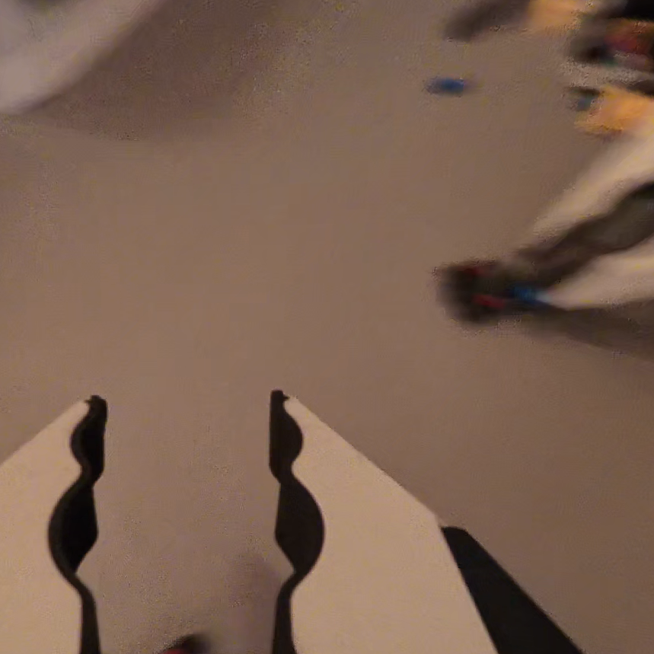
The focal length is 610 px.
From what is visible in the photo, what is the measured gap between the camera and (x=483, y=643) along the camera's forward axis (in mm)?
74

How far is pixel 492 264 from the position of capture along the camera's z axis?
29.8 cm

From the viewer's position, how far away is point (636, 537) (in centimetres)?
25.5

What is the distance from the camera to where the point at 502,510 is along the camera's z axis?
0.822 ft

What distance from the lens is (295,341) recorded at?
0.272 metres

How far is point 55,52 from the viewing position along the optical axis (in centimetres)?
31.1

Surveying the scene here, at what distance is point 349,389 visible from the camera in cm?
26.5

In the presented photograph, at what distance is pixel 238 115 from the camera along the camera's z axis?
330 millimetres
